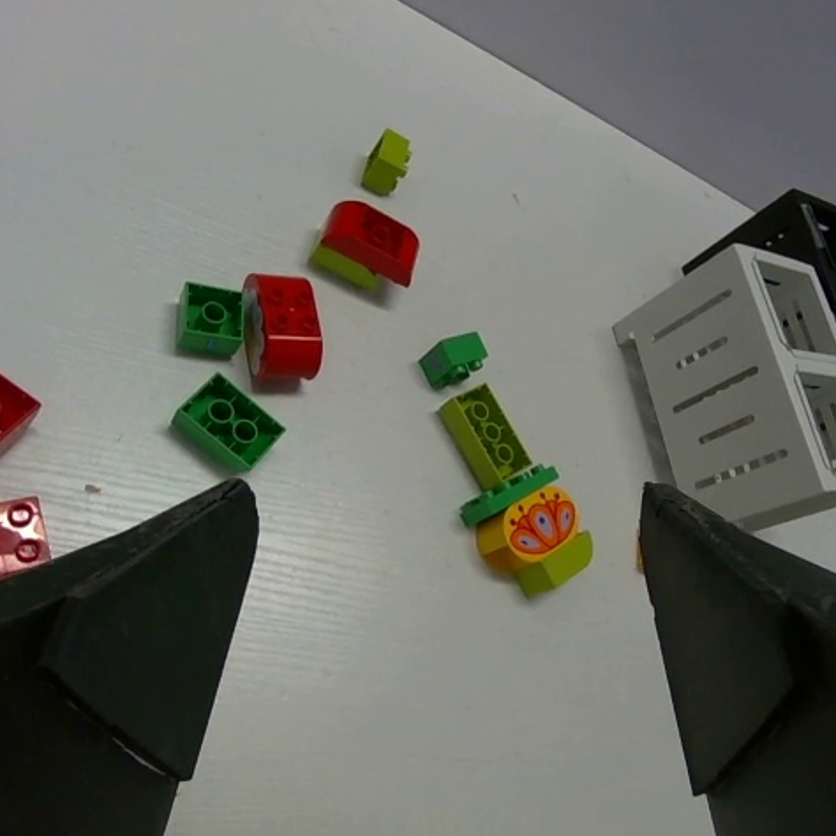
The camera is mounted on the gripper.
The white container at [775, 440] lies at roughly 18.5 inches from the camera.
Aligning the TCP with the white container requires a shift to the right.
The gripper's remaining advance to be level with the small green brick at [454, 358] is 9.1 inches.
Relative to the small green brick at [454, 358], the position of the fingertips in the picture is lower.
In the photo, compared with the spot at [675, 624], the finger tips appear higher.
